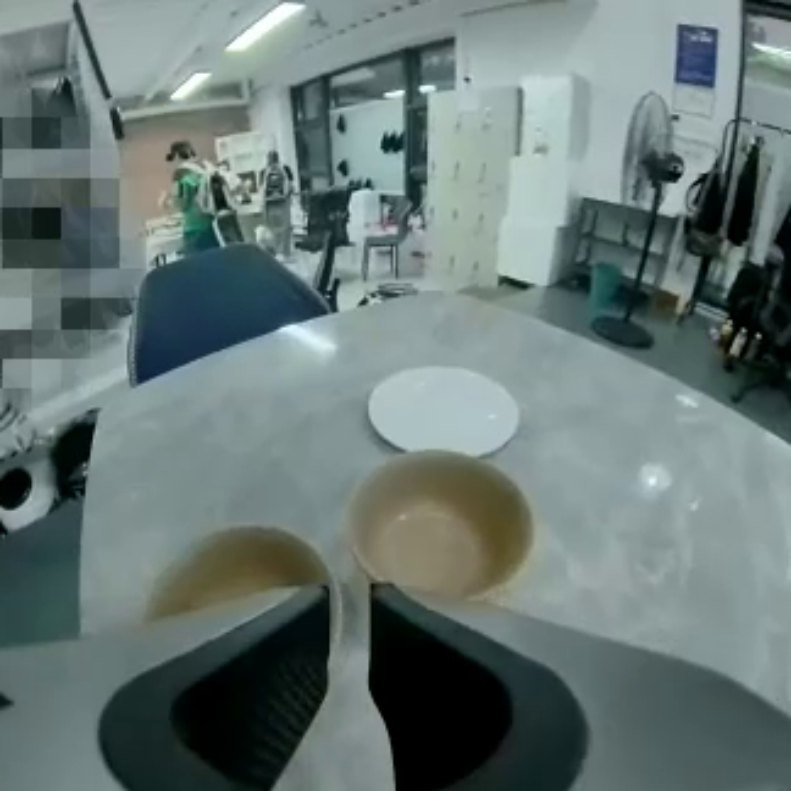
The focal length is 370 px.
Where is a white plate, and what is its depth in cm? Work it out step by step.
Position in the image: (445, 411)
Edge pixels: (370, 403), (518, 417)
Size in the image = √((518 - 370)² + (417 - 403)²) = 149 px
True size ≈ 15.2 cm
Depth = focal length × true size / size in the image = 370 × 15.2 / 149 = 37.7 cm
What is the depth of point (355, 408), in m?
0.399
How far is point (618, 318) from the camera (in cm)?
210.8
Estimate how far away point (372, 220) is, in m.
4.277
